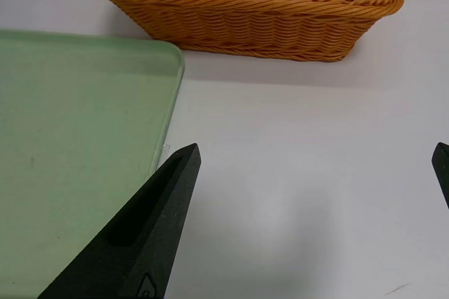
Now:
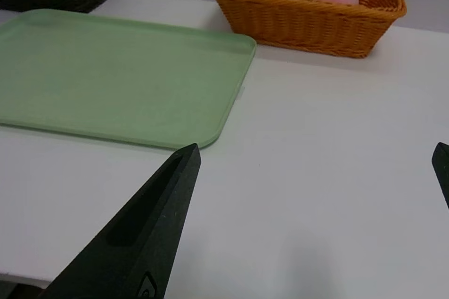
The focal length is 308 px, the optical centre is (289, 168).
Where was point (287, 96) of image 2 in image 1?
[234, 156]
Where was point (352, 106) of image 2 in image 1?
[329, 161]
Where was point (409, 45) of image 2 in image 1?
[400, 26]
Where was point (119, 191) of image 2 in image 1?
out of view
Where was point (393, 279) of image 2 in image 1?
out of view
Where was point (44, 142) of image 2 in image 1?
out of view
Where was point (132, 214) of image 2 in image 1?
on the gripper
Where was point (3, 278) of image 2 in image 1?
out of view
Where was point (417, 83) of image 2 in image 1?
[415, 99]
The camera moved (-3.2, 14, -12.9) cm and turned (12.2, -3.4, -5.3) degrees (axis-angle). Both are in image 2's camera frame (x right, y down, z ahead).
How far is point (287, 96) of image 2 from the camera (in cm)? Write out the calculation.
In image 1: (234, 156)
Lens distortion: small
Corrected for the turn = (234, 156) rotated by (-12.2, 3.4, 5.3) degrees = (250, 218)
Shift in y = 218 - 96 = 122 px
Pixels from centre = 218 - 168 = 50 px
Depth = (focal length · move down - pixels from centre · move ahead) / shift = (308 · 14 - 50 · (-12.9)) / 122 = (4312 - (-645)) / 122 = 4957 / 122 = 40.6 cm
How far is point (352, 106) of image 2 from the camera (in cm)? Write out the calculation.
In image 1: (329, 161)
Lens distortion: small
Corrected for the turn = (329, 161) rotated by (-12.2, 3.4, 5.3) degrees = (346, 232)
Shift in y = 232 - 106 = 126 px
Pixels from centre = 232 - 168 = 64 px
Depth = (focal length · move down - pixels from centre · move ahead) / shift = (308 · 14 - 64 · (-12.9)) / 126 = (4312 - (-825.6)) / 126 = 5137.6 / 126 = 40.8 cm
